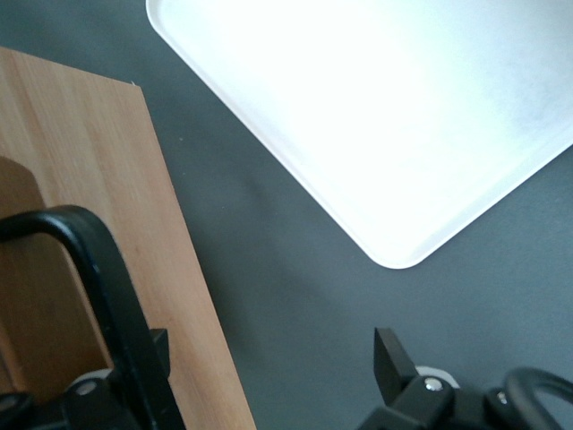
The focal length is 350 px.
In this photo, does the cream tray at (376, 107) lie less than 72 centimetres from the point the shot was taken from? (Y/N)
Y
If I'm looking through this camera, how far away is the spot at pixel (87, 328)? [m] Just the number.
0.137
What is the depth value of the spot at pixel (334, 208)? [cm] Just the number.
35.0
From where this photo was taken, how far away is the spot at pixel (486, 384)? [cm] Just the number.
35.4
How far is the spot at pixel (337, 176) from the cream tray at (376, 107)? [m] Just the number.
0.073
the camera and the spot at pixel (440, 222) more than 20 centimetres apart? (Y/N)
Y
